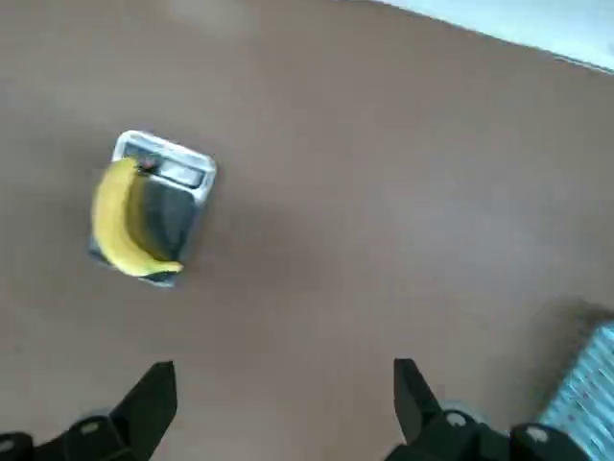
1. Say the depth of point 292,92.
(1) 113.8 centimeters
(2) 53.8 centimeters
2
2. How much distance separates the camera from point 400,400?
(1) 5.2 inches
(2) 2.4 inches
1
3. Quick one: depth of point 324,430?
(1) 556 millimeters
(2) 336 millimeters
1
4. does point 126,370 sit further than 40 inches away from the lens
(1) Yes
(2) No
2
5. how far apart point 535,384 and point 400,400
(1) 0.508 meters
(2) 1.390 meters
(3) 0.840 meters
1
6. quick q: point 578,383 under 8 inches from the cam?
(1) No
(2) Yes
1
